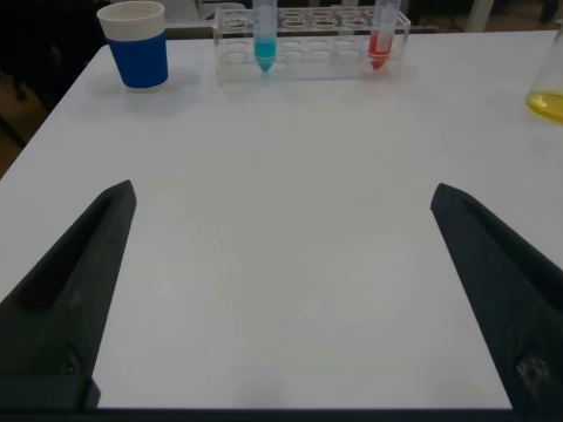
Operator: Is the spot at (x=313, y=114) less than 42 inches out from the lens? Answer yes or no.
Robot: Yes.
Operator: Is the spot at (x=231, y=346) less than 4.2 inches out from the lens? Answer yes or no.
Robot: No.
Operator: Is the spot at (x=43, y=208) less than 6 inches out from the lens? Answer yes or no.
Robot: No.
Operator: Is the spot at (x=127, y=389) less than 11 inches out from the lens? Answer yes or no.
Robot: Yes.
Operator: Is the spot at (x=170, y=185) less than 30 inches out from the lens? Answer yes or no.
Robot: Yes.
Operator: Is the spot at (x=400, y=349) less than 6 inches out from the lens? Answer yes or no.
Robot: No.
